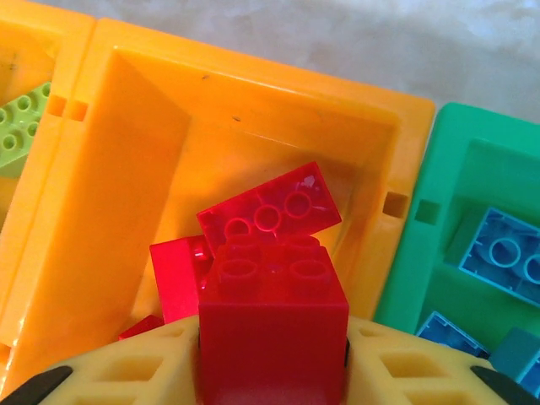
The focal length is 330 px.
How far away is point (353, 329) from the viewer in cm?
7.9

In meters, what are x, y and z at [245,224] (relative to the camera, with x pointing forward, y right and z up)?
(0.163, -0.012, -0.009)

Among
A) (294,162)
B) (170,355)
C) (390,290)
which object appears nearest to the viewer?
(170,355)

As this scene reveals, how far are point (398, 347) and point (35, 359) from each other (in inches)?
5.09

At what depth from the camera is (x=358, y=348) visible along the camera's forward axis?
0.070 m

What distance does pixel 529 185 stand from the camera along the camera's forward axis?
5.07 inches

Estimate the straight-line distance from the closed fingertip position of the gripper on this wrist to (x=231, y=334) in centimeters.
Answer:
2.7

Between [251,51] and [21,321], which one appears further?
[251,51]

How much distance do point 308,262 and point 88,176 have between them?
0.092m

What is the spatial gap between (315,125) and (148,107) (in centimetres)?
7.3

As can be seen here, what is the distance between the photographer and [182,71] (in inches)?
4.59

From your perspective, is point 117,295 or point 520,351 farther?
point 117,295

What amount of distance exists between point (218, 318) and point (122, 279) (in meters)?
0.120

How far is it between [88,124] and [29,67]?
0.401 ft

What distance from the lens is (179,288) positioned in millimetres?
156

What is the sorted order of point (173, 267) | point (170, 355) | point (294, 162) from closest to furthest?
1. point (170, 355)
2. point (173, 267)
3. point (294, 162)

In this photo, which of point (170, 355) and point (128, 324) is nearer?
point (170, 355)

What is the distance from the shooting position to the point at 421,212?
10.1 centimetres

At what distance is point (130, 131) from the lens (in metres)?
0.138

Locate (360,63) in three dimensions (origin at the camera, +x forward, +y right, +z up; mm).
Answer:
(183, 50, 79)

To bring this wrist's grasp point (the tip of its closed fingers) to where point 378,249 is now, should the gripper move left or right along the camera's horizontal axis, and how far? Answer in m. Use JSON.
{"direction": "right", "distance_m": 0.033}

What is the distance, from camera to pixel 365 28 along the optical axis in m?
0.183

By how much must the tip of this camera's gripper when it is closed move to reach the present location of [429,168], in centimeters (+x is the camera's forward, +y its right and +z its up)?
(0.8, 4.8, 4.7)

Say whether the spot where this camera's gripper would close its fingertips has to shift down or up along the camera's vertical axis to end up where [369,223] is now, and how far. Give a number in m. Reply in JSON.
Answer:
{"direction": "up", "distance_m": 0.030}

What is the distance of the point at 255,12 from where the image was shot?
0.191 metres

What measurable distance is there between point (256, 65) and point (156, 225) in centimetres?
11.5

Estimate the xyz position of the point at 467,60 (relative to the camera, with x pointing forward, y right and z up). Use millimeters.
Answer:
(176, 105, 78)
